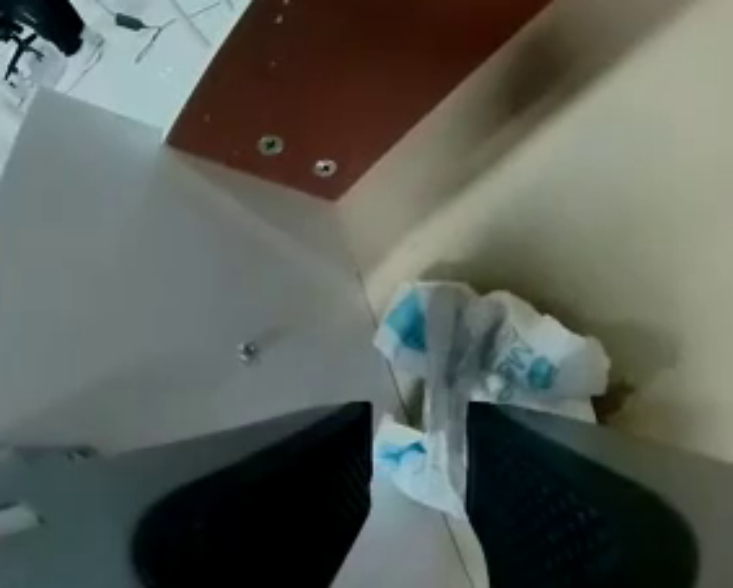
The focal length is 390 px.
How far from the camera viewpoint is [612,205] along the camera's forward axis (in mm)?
120

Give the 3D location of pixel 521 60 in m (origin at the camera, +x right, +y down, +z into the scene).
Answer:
(0.067, -0.102, 0.143)

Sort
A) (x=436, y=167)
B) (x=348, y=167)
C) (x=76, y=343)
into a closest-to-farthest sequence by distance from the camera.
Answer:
(x=76, y=343) → (x=436, y=167) → (x=348, y=167)

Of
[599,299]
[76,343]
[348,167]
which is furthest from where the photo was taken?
[348,167]

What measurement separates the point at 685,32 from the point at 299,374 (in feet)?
0.656

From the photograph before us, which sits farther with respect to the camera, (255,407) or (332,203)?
(332,203)

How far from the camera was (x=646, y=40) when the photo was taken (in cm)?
10.5

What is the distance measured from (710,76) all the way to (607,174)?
53 millimetres

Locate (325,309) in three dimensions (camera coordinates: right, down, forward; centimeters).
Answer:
(-1.9, 0.7, 18.4)

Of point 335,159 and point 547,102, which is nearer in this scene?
point 547,102

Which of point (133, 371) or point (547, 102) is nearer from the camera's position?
point (133, 371)

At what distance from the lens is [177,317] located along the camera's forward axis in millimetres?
132

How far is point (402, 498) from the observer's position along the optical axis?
0.161m

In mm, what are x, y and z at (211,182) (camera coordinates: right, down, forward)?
(-71, -48, 168)

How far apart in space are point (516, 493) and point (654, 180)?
0.359 ft

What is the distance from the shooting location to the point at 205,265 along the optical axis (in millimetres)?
149

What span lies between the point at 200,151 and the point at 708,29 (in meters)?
0.216

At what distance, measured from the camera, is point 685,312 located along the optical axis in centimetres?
10.4

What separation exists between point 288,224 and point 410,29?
4.23 inches

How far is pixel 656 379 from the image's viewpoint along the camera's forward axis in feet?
0.364

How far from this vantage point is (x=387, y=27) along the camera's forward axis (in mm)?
131

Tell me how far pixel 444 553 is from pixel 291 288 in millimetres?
134

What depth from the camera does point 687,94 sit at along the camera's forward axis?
97mm
